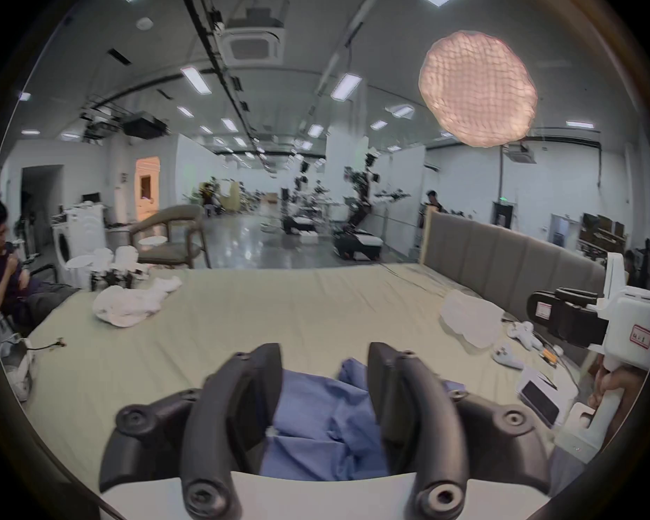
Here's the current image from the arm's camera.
Can you tell me whether pixel (169,137) or pixel (231,147) is closer to the camera? Pixel (169,137).
which is deeper pixel (372,179) or pixel (316,336) Pixel (372,179).
In terms of distance from the camera, by what margin does pixel (228,137) exceed pixel (172,123)? 169 cm.
Give the depth of pixel (360,233) relative to the camera. 301 cm.
